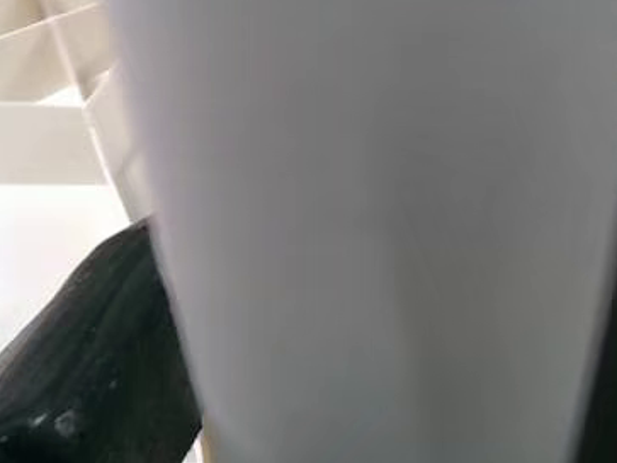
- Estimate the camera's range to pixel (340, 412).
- 6.3 centimetres.
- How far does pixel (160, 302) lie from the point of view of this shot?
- 7.2 centimetres.
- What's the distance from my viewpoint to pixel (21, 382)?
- 6.4 centimetres.
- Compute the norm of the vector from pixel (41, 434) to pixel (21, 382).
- 0.5 centimetres.
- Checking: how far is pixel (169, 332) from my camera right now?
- 7.2 centimetres.
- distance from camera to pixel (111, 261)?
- 7.5 centimetres.
